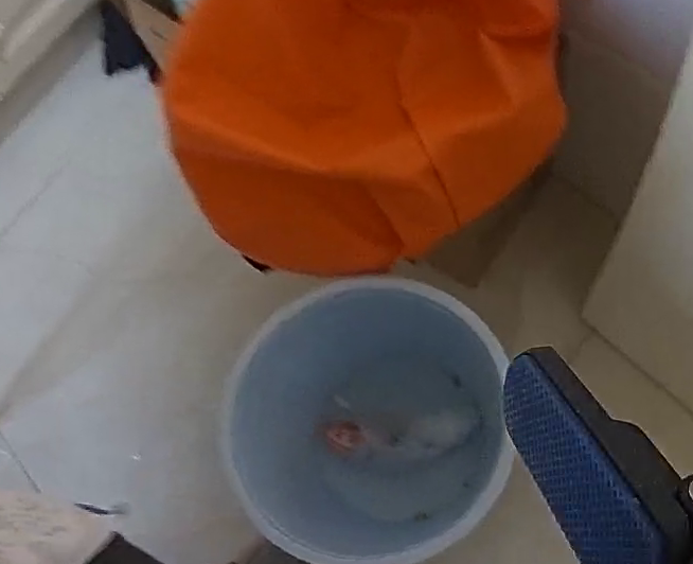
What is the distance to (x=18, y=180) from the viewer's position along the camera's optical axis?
1.01 m

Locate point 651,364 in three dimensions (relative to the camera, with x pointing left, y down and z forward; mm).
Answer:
(-353, 105, 697)

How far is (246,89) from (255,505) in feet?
1.12

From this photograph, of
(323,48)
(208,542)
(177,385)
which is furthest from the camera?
(177,385)

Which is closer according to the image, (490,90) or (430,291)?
(490,90)

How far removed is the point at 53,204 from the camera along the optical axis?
0.99m

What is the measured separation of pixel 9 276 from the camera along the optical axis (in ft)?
3.14

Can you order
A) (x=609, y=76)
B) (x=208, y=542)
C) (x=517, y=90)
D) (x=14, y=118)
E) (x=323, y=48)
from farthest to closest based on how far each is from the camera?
(x=14, y=118) > (x=208, y=542) > (x=609, y=76) > (x=323, y=48) > (x=517, y=90)

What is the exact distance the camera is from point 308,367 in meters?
0.66

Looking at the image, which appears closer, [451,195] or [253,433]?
[451,195]

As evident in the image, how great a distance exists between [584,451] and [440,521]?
0.55 meters

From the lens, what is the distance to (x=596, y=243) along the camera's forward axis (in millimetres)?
795

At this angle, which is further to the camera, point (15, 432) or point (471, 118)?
point (15, 432)

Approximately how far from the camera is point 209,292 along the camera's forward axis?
35.12 inches

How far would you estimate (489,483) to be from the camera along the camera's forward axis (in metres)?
0.51

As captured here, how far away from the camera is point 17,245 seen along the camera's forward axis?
3.190 feet

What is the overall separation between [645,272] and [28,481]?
2.727 ft

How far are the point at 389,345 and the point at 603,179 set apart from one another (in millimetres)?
321

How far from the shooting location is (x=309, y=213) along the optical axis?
1.771ft

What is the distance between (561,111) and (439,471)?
16.05 inches

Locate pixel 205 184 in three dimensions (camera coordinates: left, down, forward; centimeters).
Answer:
(12.3, -8.4, 55.8)

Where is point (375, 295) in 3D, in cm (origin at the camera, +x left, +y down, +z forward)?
(-2.6, 1.2, 58.4)

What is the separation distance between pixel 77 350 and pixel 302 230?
0.51 metres
